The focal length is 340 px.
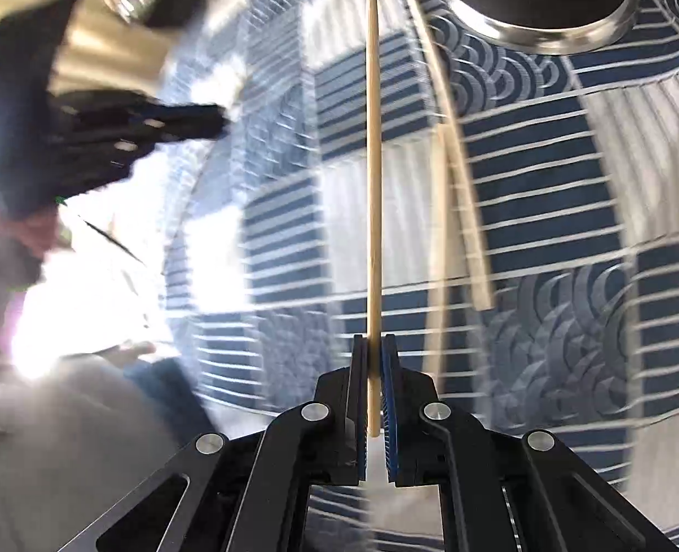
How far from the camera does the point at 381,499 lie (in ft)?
0.560

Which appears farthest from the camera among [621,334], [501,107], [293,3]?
[293,3]

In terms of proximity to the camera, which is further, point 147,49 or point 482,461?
point 147,49

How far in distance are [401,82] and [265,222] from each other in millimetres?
123

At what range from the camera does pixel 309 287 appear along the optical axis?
199 millimetres

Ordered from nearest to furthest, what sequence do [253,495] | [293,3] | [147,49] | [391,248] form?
[253,495], [391,248], [293,3], [147,49]

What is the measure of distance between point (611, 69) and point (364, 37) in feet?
0.476

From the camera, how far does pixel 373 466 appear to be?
0.567 feet

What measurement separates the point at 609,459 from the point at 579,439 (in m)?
0.021

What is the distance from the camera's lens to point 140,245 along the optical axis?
1.169ft

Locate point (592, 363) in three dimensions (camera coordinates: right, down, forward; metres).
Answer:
(0.104, 0.038, 0.109)

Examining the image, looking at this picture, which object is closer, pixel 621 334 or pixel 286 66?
pixel 621 334

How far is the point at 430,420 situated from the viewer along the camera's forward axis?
7.5 centimetres

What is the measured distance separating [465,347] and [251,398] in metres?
0.163

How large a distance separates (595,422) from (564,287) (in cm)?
6.4

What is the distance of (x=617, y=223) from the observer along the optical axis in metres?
0.103

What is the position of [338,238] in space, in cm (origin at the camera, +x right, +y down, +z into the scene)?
(-0.1, -2.1, 18.5)

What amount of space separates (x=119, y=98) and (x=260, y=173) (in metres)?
0.113

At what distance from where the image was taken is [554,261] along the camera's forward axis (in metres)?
0.121

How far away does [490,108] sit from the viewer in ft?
0.437

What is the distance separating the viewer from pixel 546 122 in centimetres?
11.8

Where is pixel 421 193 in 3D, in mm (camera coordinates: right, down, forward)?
(39, -40, 156)

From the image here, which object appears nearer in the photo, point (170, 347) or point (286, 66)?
point (286, 66)
